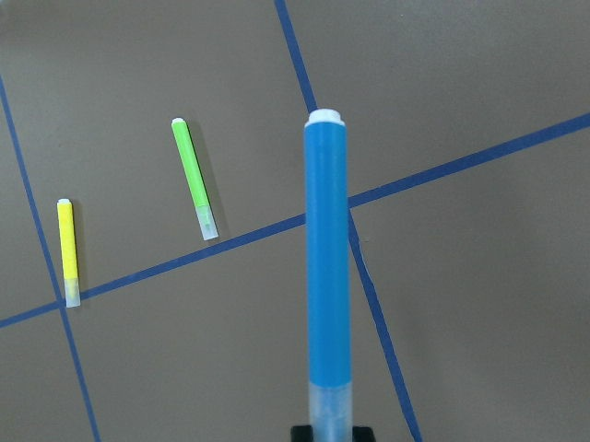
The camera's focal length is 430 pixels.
### is the camera less than 20 cm away from pixel (492, 130)
A) No
B) Yes
A

### Estimate the distance between the camera and pixel (25, 378).
A) 106.9 cm
B) 17.0 cm
C) 57.9 cm
D) 31.4 cm
C

### Looking from the camera, how much further away is pixel (211, 113) than pixel (483, 104)?
A) 9.9 cm
B) 5.2 cm
C) 19.0 cm
A

### Depth reading at pixel (379, 57)?
A) 87.1 cm
B) 57.5 cm
C) 37.9 cm
D) 25.0 cm
C

### Work out how far pixel (475, 186) is from the camera's viewpoint.
A) 69.0 cm
B) 35.4 cm
B

### Report the depth value at pixel (85, 367).
A) 53.6 cm
B) 78.8 cm
C) 36.4 cm
A

### dist pixel (85, 367) to pixel (211, 113)?
A) 71.3 cm
B) 35.8 cm
B

### I want to know how far pixel (492, 130) is from pixel (379, 57).
A) 11.7 cm
B) 23.0 cm
A

